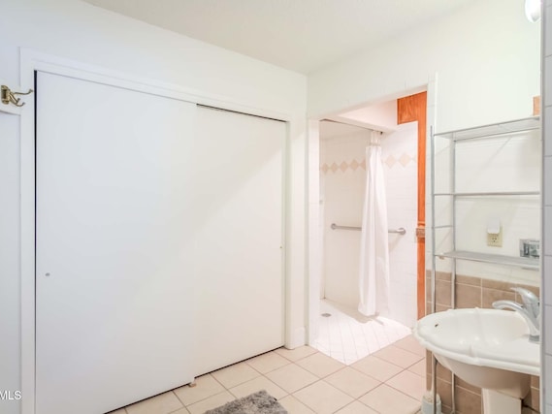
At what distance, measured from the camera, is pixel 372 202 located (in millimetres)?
3276

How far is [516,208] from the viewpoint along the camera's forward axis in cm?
160

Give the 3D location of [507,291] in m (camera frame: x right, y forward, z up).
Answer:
(1.17, 1.61, -0.43)

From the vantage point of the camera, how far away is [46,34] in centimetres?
155

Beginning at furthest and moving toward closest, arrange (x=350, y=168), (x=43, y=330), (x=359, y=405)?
(x=350, y=168)
(x=359, y=405)
(x=43, y=330)

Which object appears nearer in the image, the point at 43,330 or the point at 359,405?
the point at 43,330

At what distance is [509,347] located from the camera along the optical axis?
1176 millimetres

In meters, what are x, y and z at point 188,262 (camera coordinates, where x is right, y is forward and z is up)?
(-0.59, 2.04, -0.37)

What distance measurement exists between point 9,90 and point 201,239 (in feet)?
4.28

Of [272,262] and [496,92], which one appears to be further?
[272,262]

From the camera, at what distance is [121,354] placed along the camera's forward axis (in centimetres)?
181

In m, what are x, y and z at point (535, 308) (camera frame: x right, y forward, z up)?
(1.07, 1.32, -0.42)

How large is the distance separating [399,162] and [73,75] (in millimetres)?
2908

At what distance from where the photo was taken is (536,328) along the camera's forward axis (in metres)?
1.26

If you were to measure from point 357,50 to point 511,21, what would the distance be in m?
0.90

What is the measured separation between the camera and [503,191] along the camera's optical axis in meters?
1.62

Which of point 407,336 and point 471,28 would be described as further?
point 407,336

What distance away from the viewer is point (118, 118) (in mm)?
1778

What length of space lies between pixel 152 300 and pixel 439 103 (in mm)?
2097

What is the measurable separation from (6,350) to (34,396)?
289mm

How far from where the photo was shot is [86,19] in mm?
1659

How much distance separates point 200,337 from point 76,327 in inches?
31.5

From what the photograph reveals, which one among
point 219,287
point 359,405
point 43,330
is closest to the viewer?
point 43,330
